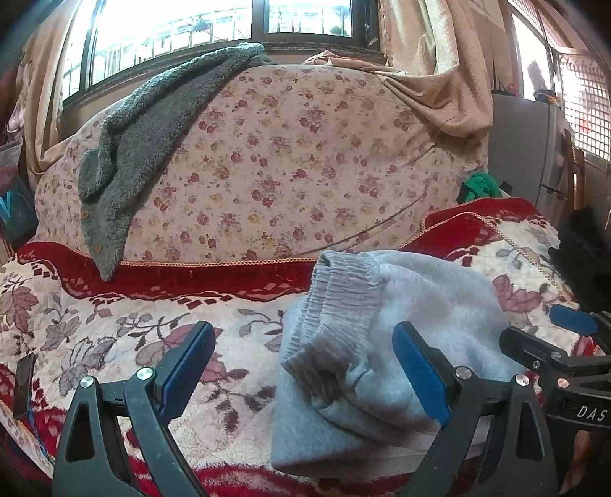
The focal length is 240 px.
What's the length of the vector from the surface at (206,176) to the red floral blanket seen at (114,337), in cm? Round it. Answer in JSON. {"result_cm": 40}
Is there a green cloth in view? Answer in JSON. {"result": true}
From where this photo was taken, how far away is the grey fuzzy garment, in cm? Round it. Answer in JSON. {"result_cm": 43}
